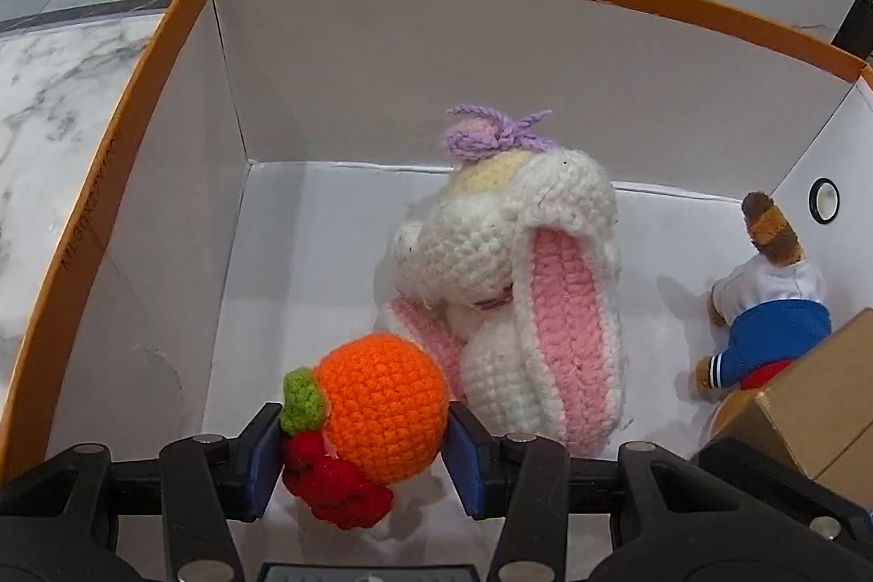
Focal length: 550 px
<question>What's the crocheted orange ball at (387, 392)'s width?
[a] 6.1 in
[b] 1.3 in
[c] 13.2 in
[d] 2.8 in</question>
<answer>b</answer>
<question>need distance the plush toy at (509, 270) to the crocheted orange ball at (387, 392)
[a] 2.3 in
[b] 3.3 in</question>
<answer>a</answer>
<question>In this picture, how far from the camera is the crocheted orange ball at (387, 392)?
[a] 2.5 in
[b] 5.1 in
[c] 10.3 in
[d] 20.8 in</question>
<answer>b</answer>
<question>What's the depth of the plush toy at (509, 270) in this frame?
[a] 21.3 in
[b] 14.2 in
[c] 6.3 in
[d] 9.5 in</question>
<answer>c</answer>
